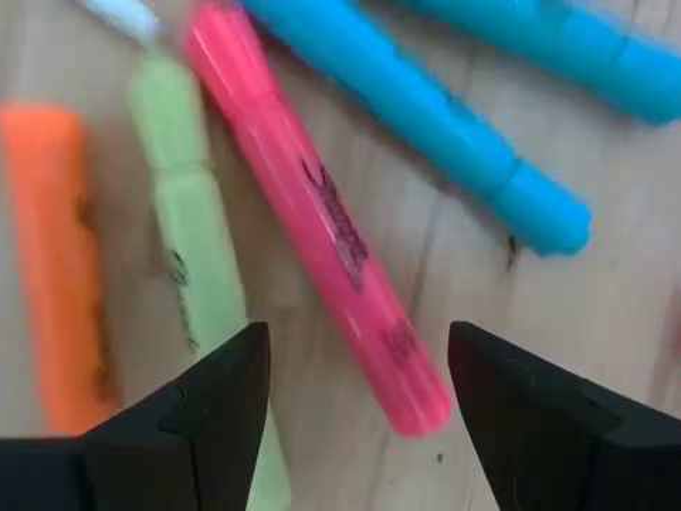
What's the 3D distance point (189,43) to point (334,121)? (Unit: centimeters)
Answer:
4.2
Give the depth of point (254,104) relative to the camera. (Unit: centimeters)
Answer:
11.2
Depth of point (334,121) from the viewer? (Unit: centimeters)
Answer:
12.8
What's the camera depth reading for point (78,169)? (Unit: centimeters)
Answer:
11.1
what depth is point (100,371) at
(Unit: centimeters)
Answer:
11.7
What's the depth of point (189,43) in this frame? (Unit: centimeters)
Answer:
11.1
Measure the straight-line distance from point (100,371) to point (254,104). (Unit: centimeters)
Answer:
8.0
